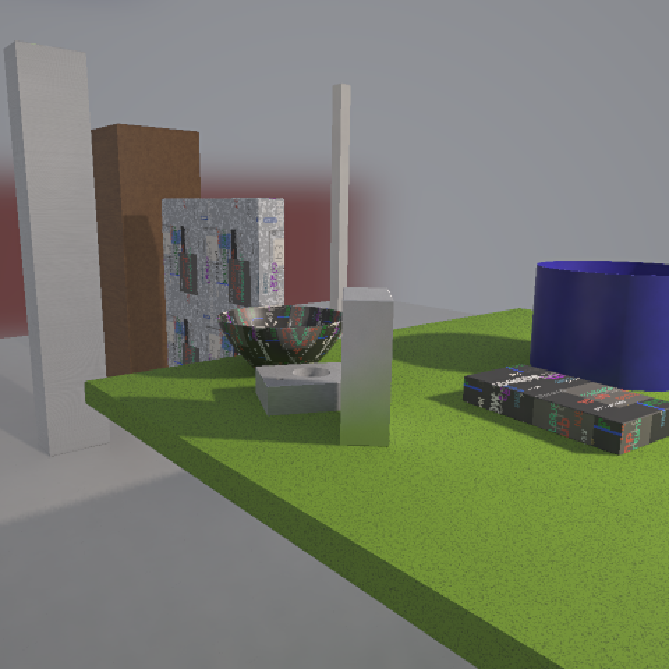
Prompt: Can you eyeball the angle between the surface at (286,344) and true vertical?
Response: 30°

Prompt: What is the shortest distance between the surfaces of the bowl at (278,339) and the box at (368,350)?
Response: 107 millimeters

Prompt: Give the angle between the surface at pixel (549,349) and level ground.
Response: 90°

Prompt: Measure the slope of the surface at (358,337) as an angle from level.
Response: 90°

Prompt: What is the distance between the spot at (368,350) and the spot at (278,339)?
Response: 211 millimeters

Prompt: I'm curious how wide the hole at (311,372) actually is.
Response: 42 millimeters

